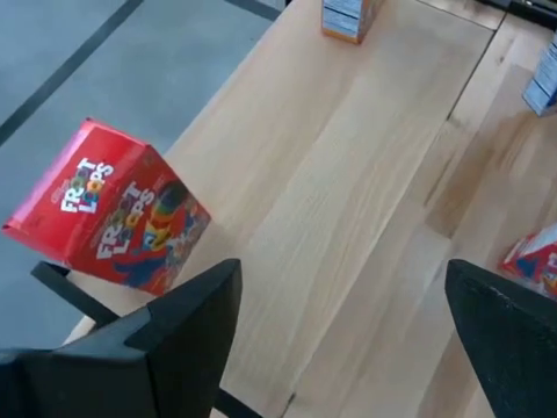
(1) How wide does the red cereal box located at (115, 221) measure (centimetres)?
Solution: 7.3
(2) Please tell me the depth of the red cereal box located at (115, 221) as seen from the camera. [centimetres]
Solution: 19.6
